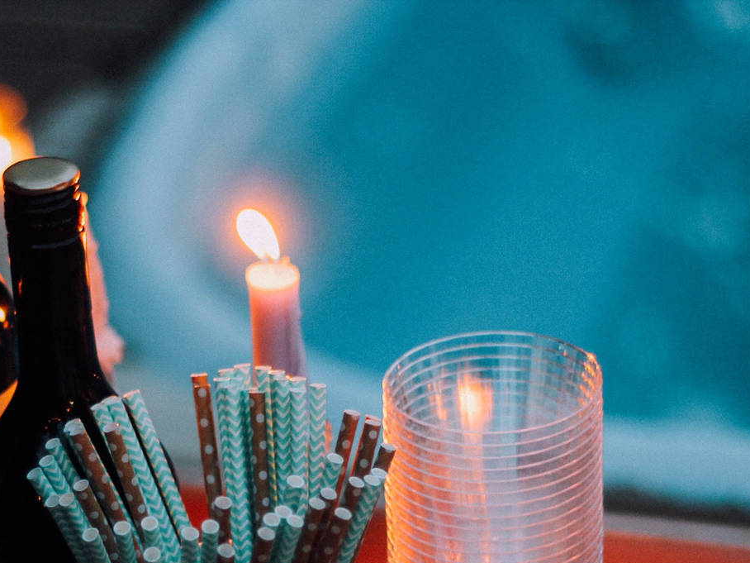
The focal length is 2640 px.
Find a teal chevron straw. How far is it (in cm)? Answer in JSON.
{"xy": [235, 460], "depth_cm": 104.2}
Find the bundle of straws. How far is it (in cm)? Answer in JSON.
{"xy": [244, 530], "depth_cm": 103.7}
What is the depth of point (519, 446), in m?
1.076
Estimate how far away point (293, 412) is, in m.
1.043
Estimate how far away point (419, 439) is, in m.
1.089
